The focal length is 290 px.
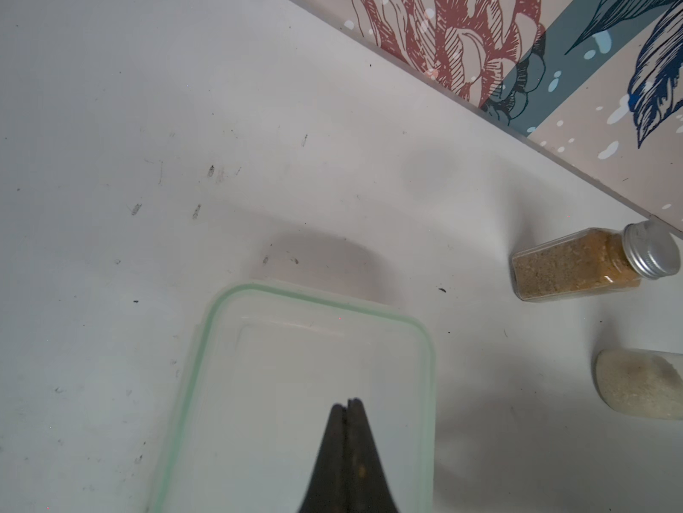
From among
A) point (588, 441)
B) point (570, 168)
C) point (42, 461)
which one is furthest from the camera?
point (570, 168)

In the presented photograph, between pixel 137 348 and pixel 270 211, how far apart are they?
0.429 ft

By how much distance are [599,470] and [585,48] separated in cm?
43.0

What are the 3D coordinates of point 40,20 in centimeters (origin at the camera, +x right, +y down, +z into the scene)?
(-23.9, -17.5, 22.5)

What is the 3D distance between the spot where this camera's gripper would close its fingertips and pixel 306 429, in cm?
13.9

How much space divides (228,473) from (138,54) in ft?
1.040

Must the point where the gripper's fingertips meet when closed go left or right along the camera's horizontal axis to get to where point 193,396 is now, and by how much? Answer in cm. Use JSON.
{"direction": "left", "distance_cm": 10.1}

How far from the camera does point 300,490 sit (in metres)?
0.203

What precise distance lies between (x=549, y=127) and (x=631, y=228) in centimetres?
24.9

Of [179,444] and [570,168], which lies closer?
[179,444]

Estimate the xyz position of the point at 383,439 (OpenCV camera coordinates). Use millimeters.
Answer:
(33, 135, 230)

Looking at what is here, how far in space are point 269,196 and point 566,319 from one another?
0.349 m

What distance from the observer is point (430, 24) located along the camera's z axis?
342 mm

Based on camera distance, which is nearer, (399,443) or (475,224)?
(399,443)

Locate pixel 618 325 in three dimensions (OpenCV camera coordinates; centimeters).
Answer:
(34.1, 7.9, 35.4)

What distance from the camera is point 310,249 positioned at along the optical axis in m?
0.250

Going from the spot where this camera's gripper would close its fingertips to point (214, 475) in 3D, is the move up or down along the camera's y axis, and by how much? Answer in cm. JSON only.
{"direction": "down", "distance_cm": 8.4}

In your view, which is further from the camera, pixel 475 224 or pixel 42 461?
pixel 475 224

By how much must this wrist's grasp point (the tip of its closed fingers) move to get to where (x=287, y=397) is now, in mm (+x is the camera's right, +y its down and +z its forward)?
(-40, 49, 119)

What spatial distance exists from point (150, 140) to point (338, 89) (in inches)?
7.33

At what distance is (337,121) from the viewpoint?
294mm

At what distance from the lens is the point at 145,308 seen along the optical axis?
7.88 inches

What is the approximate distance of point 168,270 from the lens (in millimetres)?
211

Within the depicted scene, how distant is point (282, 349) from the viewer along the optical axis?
8.75 inches

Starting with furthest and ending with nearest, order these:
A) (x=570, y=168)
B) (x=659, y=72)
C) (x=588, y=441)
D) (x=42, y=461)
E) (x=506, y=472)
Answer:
(x=570, y=168) > (x=659, y=72) > (x=588, y=441) > (x=506, y=472) > (x=42, y=461)

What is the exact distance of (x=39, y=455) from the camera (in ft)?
0.545

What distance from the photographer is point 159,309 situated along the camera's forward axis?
0.203 meters
